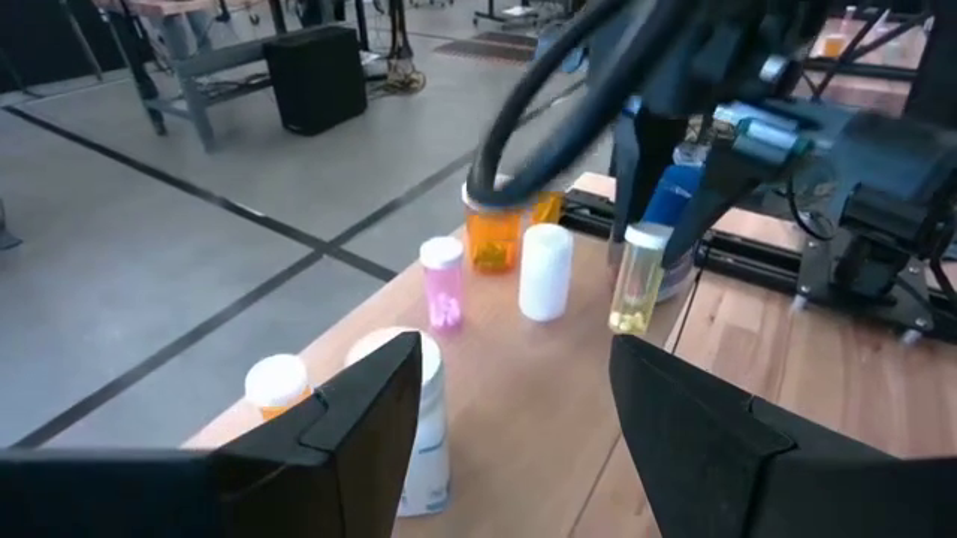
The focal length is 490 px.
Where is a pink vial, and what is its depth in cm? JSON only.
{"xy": [440, 253], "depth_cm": 29.9}
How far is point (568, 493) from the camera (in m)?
0.237
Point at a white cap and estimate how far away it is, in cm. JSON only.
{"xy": [277, 378], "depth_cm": 22.0}
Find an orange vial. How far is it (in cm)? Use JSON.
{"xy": [494, 224], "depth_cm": 35.6}
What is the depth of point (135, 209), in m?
2.362
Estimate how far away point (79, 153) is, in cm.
286.3
